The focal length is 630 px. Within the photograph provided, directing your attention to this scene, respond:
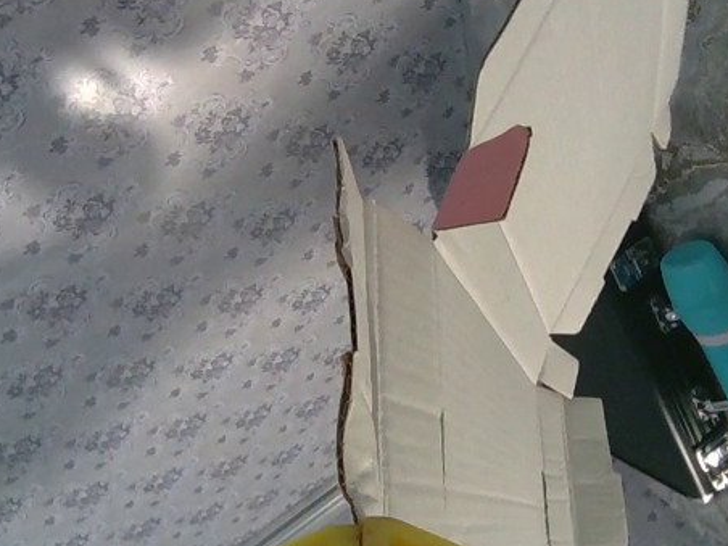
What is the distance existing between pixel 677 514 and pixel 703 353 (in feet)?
1.314

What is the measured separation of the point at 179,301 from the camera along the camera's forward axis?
596mm

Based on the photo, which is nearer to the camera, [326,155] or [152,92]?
[152,92]

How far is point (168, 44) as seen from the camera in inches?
18.20

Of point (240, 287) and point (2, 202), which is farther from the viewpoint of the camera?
point (240, 287)

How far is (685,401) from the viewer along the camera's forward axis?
1.721 feet

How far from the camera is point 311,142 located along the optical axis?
0.578 metres

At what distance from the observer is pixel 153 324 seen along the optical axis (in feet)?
1.947

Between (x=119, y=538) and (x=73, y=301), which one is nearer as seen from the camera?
(x=73, y=301)

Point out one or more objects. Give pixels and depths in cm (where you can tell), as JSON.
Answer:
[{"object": "black case", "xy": [637, 397], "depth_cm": 54.2}, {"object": "white cardboard", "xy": [472, 397]}]

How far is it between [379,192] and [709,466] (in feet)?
1.308

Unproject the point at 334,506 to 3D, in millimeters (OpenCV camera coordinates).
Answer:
(-45, 352, 927)

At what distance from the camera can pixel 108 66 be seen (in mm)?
448

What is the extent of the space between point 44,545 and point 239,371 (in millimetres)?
296

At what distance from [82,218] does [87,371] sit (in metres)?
0.164

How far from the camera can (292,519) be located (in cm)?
91.8

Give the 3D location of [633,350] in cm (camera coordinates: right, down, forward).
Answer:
(21.8, 6.3, 50.7)

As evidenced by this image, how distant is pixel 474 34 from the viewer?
0.560 metres
